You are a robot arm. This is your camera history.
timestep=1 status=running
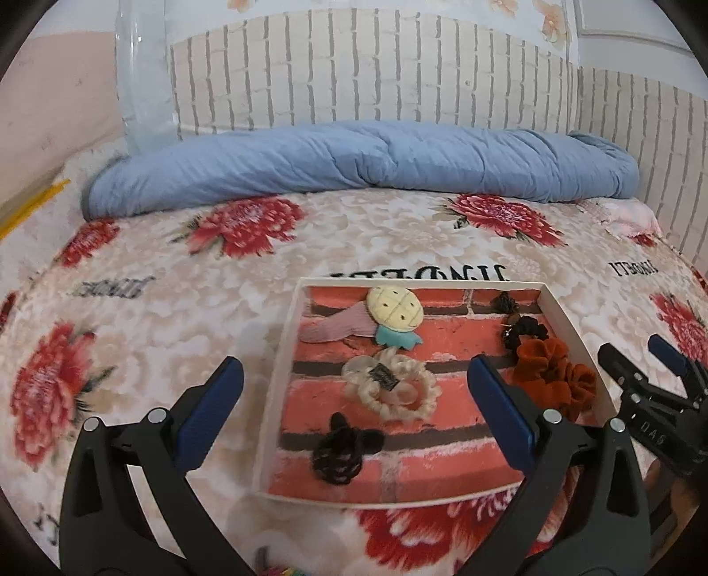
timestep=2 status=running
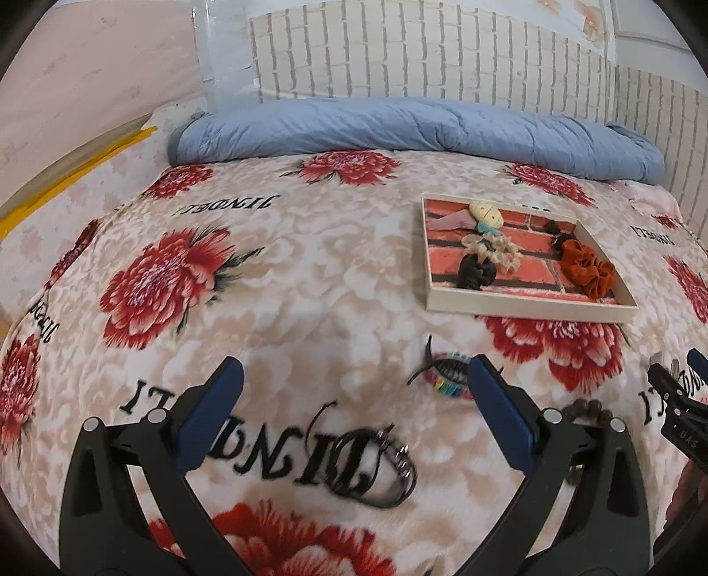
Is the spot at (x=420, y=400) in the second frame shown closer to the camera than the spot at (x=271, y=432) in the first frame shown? no
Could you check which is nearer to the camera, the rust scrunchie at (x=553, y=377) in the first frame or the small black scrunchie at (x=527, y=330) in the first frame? the rust scrunchie
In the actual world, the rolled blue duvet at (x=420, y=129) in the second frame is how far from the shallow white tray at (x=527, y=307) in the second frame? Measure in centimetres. approximately 64.3 cm
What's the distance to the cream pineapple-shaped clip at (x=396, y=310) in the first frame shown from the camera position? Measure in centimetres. approximately 27.0 cm
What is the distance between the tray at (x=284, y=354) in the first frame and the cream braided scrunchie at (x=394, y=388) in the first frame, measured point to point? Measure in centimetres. approximately 10.2 cm
